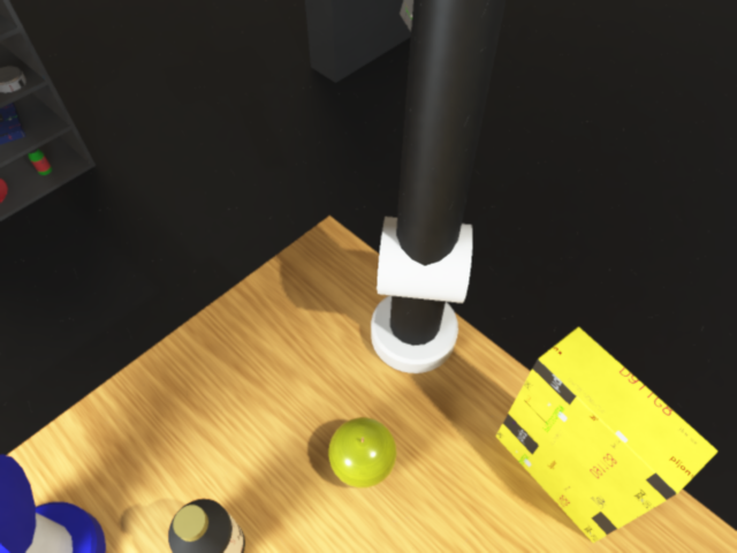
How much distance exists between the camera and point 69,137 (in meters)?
1.934

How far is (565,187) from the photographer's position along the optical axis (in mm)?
1927

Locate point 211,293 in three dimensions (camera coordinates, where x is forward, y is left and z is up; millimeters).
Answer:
(1676, 461, -49)

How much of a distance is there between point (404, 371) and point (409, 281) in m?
0.190

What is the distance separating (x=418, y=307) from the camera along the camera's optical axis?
68.0cm

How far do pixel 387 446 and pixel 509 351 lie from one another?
98.7cm

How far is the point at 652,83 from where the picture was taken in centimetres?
225.1

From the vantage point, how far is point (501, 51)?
2.369 m

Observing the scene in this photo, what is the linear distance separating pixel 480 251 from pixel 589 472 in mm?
1226

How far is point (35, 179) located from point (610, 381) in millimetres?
1976

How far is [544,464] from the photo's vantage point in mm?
655

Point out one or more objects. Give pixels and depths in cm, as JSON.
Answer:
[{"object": "box", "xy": [599, 438], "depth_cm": 53.2}, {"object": "bottle", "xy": [205, 529], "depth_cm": 55.0}]

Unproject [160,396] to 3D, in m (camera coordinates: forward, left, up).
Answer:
(0.754, 0.274, -0.159)

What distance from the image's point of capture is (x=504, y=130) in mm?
2088

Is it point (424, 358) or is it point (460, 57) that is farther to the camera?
point (424, 358)

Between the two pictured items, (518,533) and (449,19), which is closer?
(449,19)

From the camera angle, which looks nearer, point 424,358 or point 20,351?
point 424,358

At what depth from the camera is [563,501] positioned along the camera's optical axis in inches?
26.06
